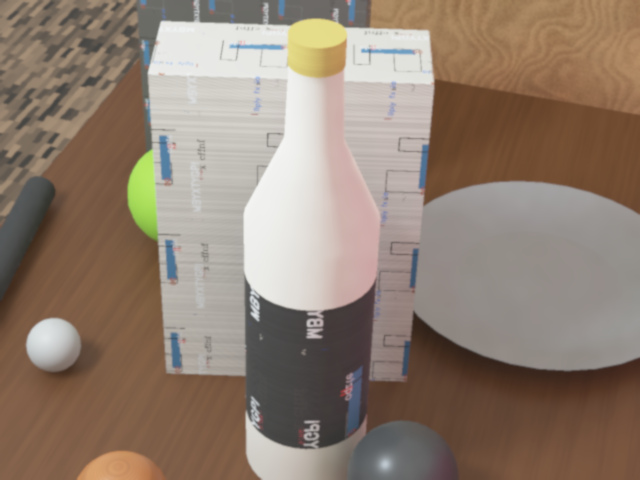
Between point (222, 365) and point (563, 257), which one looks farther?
point (563, 257)

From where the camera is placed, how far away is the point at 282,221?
0.693 metres

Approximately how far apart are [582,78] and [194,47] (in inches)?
23.77

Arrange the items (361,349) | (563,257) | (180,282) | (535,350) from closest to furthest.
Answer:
(361,349)
(180,282)
(535,350)
(563,257)

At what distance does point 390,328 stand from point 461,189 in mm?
215

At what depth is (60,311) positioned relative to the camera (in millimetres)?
937

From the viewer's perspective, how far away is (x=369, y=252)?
713 mm

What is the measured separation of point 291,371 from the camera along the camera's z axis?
0.746m

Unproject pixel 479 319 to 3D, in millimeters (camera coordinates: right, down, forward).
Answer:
(115, 57, 935)

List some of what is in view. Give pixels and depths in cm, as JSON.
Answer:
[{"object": "bottle", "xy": [309, 278], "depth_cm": 70.2}]

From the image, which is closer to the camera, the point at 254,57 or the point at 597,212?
the point at 254,57

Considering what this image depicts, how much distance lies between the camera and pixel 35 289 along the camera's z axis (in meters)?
0.956

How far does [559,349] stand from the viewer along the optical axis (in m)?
0.904

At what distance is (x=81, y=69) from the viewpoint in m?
2.508

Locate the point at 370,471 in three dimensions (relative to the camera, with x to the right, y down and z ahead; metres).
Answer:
(0.029, 0.134, 0.751)

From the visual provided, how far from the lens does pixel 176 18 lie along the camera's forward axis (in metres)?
0.962

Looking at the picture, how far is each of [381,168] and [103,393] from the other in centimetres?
25.0

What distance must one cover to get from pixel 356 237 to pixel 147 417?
9.31 inches
